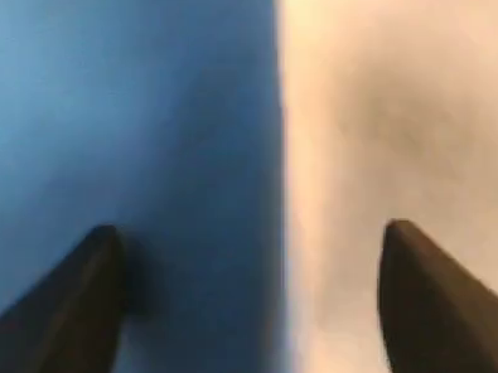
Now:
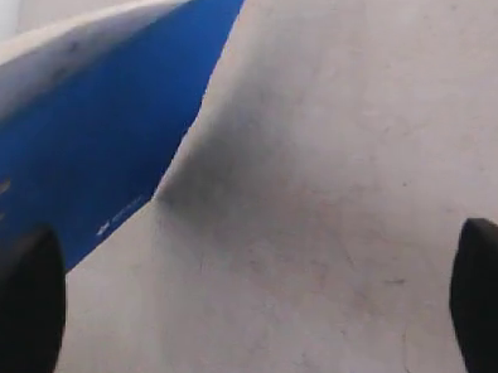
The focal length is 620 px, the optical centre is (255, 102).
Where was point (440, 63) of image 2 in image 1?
out of view
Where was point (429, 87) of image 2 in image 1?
out of view
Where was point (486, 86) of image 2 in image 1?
out of view
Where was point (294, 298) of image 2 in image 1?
out of view
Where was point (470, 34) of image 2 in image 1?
out of view
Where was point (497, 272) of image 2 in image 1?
on the gripper
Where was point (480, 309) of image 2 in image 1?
on the gripper
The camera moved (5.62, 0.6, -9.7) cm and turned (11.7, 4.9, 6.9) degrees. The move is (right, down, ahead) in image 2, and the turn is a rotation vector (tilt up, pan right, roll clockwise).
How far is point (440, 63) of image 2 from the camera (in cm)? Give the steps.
In image 1: out of view, so can't triangulate
Depth ≈ 18.8 cm
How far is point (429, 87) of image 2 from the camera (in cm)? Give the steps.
In image 1: out of view, so can't triangulate
Depth ≈ 19.1 cm
